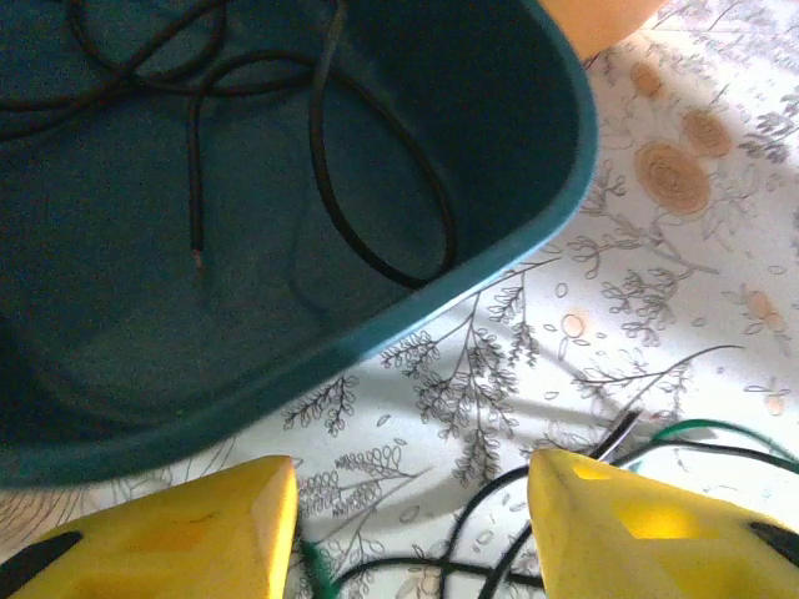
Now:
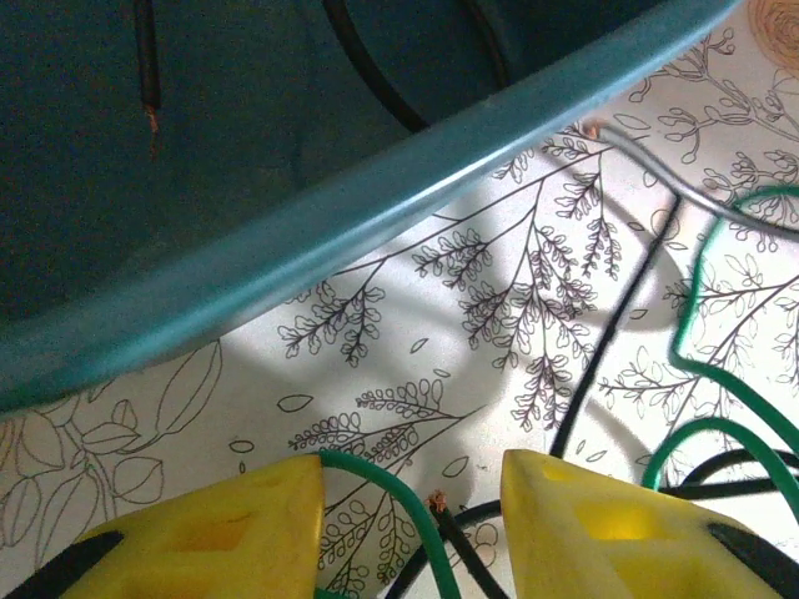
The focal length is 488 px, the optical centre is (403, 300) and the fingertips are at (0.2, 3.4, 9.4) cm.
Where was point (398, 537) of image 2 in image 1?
[365, 569]
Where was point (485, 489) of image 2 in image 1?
[431, 532]
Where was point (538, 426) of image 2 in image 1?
[473, 483]
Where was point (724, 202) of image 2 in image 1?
[618, 308]
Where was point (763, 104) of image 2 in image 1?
[647, 232]
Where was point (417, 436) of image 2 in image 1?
[381, 490]
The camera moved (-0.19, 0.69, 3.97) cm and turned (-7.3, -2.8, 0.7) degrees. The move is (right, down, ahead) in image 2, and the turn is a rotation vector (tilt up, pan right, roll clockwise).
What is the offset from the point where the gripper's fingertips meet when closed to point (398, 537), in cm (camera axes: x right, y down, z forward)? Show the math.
Same point in image 1: (365, 569)
Lens distortion: small
Without the rotation = (365, 569) rotated by (7.3, 2.8, -0.7) degrees = (393, 493)
Parallax in y = 493 - 537 = -44 px
Pixels from centre = 493 - 300 = 193 px
Depth = (focal length * move down - pixels from centre * move ahead) / parallax = (488 * 0.69 - 193 * 3.97) / (-44) = (336.72 - 766.21) / (-44) = -429.49 / (-44) = 9.8 cm
Right of the camera = (x - centre x) * depth / focal length = (398 - 403) * 9.8 / 488 = -0.1 cm
Down from the camera = (y - centre y) * depth / focal length = (537 - 300) * 9.8 / 488 = 4.8 cm
Offset = (right, down, depth) - fingertips = (-0.1, 4.8, 9.8) - (0.2, 3.4, 9.4) = (-0.3, 1.4, 0.4) cm
Is that point where the fingertips would close? maybe
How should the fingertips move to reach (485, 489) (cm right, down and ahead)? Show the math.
Same point in image 1: (431, 532)
Lens distortion: small
Without the rotation = (431, 532) rotated by (7.3, 2.8, -0.7) degrees = (455, 460)
Parallax in x = 455 - 485 = -30 px
Pixels from centre = 455 - 403 = 52 px
Depth = (focal length * move right - pixels from centre * move ahead) / parallax = (488 * (-0.19) - 52 * 3.97) / (-30) = (-92.72 - 206.44) / (-30) = -299.16 / (-30) = 10.0 cm
Right of the camera = (x - centre x) * depth / focal length = (485 - 403) * 10.0 / 488 = 1.7 cm
Down from the camera = (y - centre y) * depth / focal length = (489 - 300) * 10.0 / 488 = 3.9 cm
Offset = (right, down, depth) - fingertips = (1.7, 3.9, 10.0) - (0.2, 3.4, 9.4) = (1.5, 0.5, 0.6) cm
Is that point where the fingertips would close? yes
